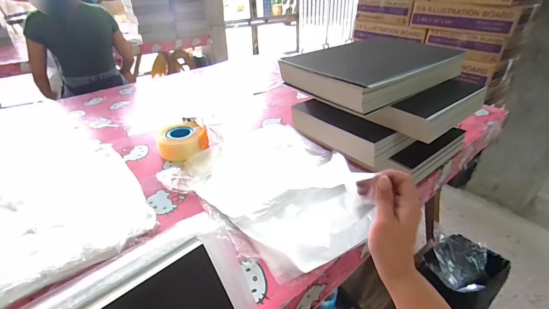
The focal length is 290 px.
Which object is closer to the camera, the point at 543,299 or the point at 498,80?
the point at 543,299

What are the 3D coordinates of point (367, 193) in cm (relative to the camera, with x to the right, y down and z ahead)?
(11.7, 4.8, 36.0)

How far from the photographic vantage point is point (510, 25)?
1323mm

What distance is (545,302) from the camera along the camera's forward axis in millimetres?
1269

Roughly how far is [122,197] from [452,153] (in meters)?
0.779

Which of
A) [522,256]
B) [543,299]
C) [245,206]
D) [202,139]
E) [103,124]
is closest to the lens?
[245,206]

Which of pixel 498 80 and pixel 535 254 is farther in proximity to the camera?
pixel 498 80

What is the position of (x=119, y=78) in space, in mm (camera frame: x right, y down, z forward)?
(-874, -425, 1619)

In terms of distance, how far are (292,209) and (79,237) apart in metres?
0.387

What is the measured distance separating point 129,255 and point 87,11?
1.578 metres

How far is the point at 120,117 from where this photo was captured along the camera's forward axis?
1.012 metres

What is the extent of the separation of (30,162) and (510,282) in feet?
6.198

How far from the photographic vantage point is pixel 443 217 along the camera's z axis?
5.745ft

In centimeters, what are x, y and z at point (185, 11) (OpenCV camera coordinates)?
(-64.5, -103.2, 208.3)

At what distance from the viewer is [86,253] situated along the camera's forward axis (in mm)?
469

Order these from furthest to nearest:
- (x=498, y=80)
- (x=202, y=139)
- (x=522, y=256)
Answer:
(x=498, y=80) → (x=522, y=256) → (x=202, y=139)

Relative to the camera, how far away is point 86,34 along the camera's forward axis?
4.887ft

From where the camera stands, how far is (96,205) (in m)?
0.574

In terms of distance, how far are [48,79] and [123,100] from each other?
758 mm

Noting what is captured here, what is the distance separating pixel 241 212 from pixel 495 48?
154.6cm

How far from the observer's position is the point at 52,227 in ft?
1.695

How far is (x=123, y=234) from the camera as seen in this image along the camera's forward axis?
51.2 cm

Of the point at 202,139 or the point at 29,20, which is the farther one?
the point at 29,20
